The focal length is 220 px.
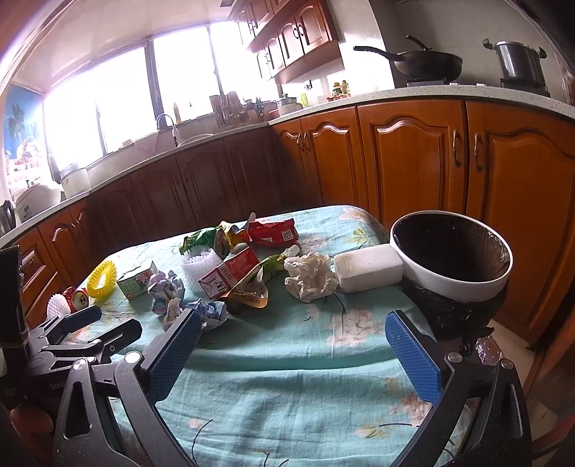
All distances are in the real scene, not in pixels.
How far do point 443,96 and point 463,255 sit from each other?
1.499 ft

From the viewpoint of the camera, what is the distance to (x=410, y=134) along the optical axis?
1.881ft

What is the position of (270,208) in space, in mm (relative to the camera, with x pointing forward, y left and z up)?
(1683, 169, 297)

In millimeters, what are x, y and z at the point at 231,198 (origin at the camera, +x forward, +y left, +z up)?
(1520, 432, 346)

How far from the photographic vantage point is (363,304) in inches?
9.27

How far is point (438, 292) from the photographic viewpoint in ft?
0.664

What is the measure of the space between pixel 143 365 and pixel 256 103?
2.008 metres

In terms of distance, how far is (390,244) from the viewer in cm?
27.3

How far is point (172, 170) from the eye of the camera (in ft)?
4.113

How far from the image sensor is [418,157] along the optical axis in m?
0.589

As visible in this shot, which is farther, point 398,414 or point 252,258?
point 252,258

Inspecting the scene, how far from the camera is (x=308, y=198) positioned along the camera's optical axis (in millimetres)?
1383

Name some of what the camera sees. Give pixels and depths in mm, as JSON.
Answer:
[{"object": "white-rimmed bin", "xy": [450, 257], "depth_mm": 326}, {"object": "crumpled tissue", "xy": [311, 275], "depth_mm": 251}, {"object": "white foam block", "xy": [368, 267], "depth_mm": 239}]

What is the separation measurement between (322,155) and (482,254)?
0.932 metres

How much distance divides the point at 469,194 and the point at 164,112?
2266mm

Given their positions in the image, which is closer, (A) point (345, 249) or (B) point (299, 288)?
(B) point (299, 288)

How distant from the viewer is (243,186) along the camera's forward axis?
5.008ft
